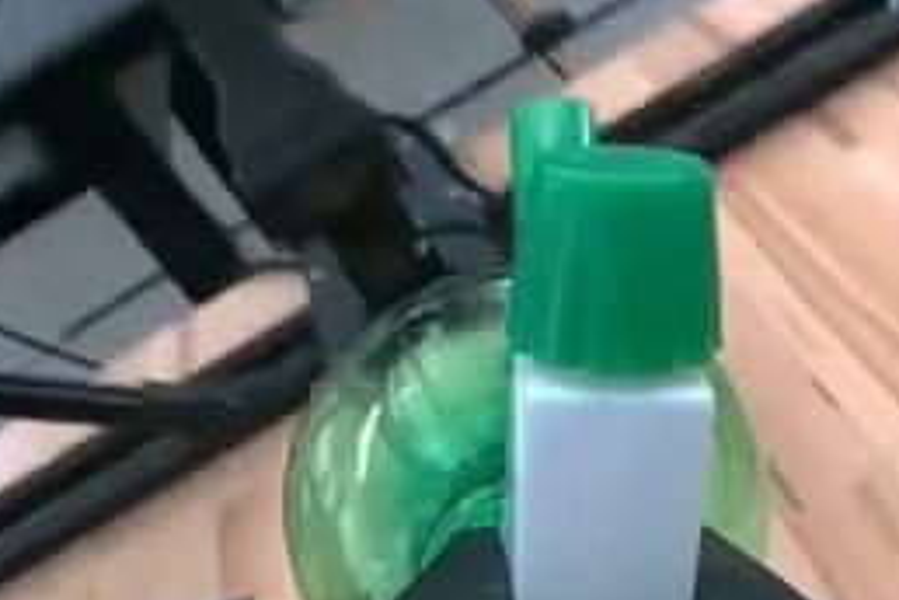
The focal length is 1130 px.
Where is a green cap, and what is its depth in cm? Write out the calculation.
Position in the image: (608, 252)
Edge pixels: (615, 148), (615, 375)
Size in pixels = 375 - 148 = 227 px
Real size ~ 1.7 cm
Distance from the camera = focal length * real size / size in pixels = 1130 * 1.7 / 227 = 8.5 cm
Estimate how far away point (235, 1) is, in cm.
57.1
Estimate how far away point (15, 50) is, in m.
1.07
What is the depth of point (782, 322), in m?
0.56
